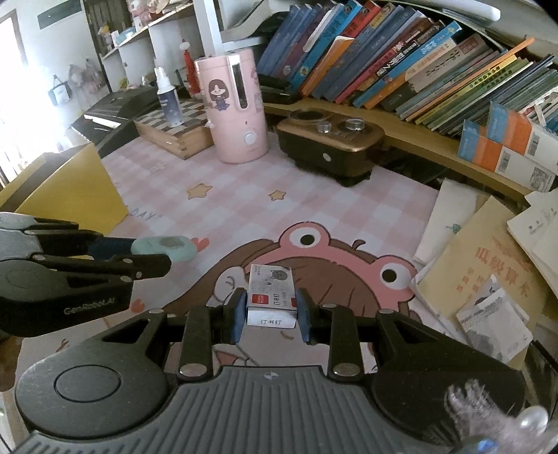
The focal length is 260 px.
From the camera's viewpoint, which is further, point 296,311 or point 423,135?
point 423,135

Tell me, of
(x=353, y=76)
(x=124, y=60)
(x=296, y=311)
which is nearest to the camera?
(x=296, y=311)

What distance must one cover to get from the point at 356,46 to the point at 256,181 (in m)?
0.274

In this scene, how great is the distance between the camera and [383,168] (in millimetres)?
324

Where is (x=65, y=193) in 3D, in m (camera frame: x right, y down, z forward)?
(-0.242, -0.045, 0.236)

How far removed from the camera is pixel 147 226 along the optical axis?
0.310 m

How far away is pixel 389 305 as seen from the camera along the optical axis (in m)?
0.192

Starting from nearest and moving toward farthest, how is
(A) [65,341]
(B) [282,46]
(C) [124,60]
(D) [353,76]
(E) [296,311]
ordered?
1. (E) [296,311]
2. (A) [65,341]
3. (D) [353,76]
4. (B) [282,46]
5. (C) [124,60]

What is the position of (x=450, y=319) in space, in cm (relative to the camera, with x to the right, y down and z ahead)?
(14.8, 7.1, 16.7)

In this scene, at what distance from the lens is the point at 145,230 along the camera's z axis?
30.5 cm

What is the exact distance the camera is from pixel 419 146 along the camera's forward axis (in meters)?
0.288

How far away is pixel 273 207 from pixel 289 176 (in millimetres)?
63

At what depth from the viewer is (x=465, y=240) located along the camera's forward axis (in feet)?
0.671

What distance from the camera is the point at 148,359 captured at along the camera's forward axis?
0.188 ft

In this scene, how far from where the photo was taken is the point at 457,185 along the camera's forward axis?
0.893 feet

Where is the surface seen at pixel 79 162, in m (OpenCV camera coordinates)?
(-0.230, -0.083, 0.245)

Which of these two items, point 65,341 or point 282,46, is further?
point 282,46

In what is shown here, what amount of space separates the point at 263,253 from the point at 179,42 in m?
0.857

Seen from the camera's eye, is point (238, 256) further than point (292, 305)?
Yes

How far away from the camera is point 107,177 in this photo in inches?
11.42

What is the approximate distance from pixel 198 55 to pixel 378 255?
84.8 centimetres

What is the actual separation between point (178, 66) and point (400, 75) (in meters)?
0.754

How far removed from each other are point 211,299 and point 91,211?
0.673ft
